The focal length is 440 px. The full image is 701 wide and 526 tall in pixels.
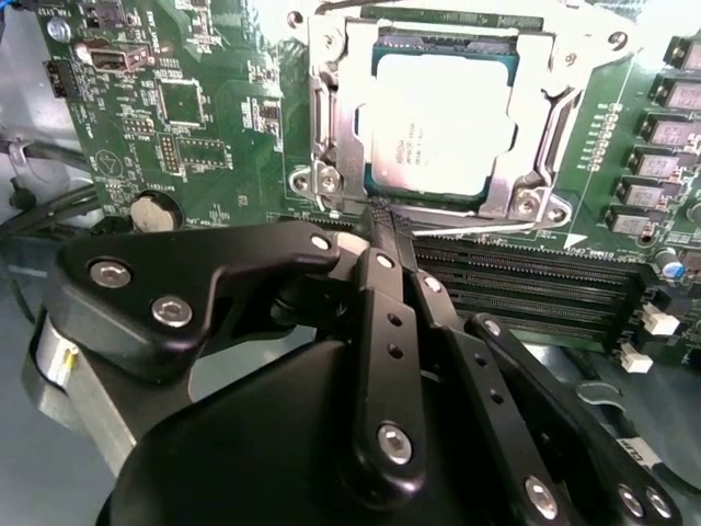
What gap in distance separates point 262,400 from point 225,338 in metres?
0.032

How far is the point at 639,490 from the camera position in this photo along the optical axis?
0.080m

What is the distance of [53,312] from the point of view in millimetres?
70

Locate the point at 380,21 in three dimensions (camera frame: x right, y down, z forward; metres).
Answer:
(0.009, -0.070, 0.126)

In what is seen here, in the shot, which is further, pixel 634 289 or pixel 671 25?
pixel 634 289

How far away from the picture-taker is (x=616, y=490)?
0.254ft

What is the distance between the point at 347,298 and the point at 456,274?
7.6 centimetres

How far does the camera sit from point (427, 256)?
6.82 inches

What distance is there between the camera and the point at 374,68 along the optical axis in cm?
13.2

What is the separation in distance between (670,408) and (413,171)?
0.134 metres

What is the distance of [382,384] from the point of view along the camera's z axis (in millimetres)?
72

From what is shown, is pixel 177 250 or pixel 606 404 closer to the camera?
pixel 177 250

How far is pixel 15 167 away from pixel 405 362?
22.8 cm

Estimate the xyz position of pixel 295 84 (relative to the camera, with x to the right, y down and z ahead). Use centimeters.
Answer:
(-1.8, -6.0, 14.7)

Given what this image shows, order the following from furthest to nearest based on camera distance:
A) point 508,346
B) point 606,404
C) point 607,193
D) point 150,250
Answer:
point 606,404, point 607,193, point 508,346, point 150,250

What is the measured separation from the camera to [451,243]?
16.8 centimetres

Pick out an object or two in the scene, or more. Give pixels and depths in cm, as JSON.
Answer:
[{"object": "cpu", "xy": [443, 124], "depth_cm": 13.7}, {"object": "metal-framed socket", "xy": [329, 122], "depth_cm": 14.6}, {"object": "green motherboard", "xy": [175, 109], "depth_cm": 16.2}]

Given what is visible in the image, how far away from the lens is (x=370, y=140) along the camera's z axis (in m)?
0.145
